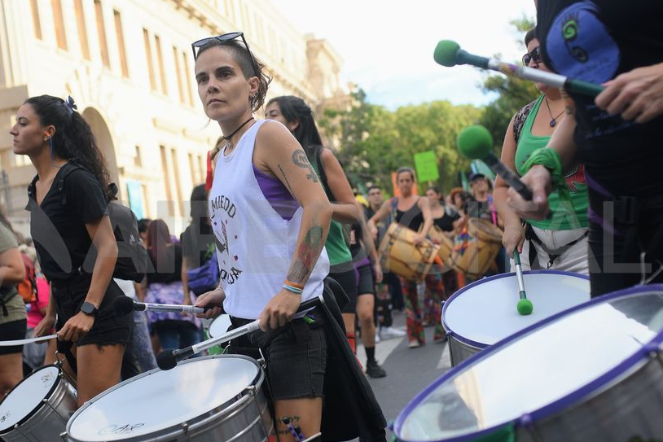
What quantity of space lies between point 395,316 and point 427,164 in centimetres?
1124

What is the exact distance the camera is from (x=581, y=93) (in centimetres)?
208

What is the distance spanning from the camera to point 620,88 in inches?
76.4

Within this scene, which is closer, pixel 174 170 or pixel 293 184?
pixel 293 184

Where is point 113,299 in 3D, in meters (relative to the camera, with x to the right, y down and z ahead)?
(-1.03, 0.37, 4.25)

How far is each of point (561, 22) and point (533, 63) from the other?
79.2 inches

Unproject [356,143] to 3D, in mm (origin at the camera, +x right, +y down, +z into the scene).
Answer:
(1292, -4046, 47640)

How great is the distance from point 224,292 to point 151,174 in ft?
97.9

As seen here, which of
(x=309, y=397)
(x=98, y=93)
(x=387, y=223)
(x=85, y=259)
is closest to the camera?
(x=309, y=397)

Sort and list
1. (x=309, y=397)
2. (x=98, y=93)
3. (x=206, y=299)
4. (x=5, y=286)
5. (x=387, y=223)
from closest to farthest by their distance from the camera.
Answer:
(x=309, y=397) → (x=206, y=299) → (x=5, y=286) → (x=387, y=223) → (x=98, y=93)

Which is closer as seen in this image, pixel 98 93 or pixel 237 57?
pixel 237 57

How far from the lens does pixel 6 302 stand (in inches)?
251

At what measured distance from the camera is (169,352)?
9.30 ft

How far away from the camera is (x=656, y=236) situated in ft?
6.75

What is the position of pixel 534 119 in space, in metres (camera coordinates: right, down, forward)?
(0.95, -0.47, 4.27)

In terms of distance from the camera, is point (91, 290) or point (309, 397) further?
point (91, 290)

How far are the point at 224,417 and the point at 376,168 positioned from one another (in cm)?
4856

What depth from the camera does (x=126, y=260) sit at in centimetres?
480

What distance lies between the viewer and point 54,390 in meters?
4.19

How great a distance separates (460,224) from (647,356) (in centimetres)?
996

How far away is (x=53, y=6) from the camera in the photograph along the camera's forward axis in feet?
89.4

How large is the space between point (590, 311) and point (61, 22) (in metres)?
27.7

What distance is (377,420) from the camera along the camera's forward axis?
325cm
